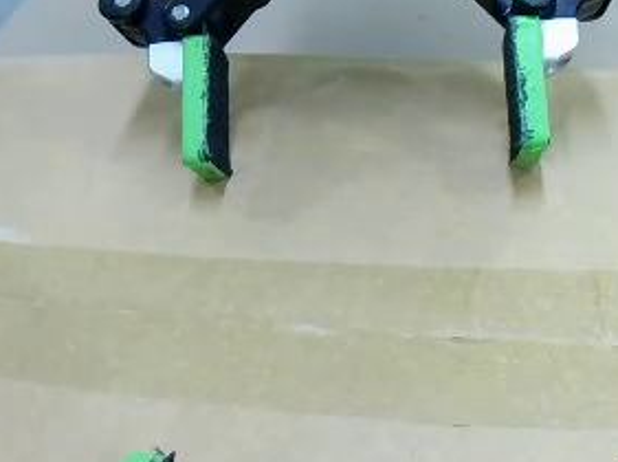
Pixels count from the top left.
Input: Report the depth value at the spot at pixel (407, 236).
1: 80.2 cm
2: 41.3 cm
3: 21.3 cm
Output: 3
Input: What's the distance to the spot at pixel (526, 196) from the camera position?
1: 41.3 cm
2: 21.9 cm
3: 11.6 cm
Output: 2
Input: Compute the depth of the spot at pixel (568, 346) in camera coordinates.
1: 18.1 cm
2: 35.9 cm
Output: 1
Input: The spot at pixel (363, 328) closer than the spot at pixel (579, 458)?
1: No
2: Yes
Output: 1
